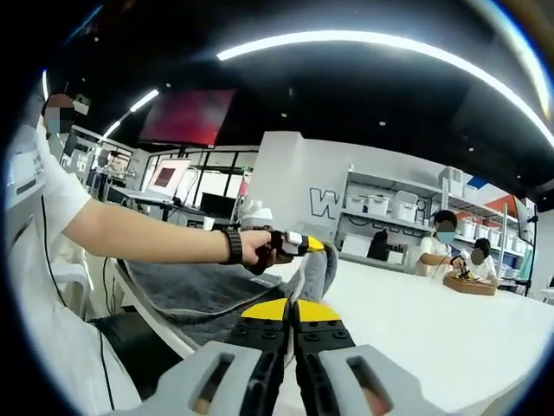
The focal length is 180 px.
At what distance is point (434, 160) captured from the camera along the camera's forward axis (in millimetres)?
2424

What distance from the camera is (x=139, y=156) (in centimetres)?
438.7

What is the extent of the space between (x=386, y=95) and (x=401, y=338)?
259.0 cm

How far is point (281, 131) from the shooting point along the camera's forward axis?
3190 mm

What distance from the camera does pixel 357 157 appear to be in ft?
9.588

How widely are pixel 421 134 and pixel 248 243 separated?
10.194 ft

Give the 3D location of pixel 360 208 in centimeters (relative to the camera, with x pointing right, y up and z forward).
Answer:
(100.8, 12.0, 239.3)

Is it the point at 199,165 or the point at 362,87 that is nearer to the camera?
the point at 362,87

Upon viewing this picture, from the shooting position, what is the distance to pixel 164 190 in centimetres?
79.4

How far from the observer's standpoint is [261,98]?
2.480m

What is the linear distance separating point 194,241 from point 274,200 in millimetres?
2842

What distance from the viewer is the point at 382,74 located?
1.444 m

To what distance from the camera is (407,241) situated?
8.198 feet

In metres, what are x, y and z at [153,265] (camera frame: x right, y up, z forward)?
(-0.281, -0.101, 0.297)

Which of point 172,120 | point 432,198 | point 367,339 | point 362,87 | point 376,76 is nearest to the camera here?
point 367,339

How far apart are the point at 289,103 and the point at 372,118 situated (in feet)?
4.295

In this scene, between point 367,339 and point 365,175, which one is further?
point 365,175
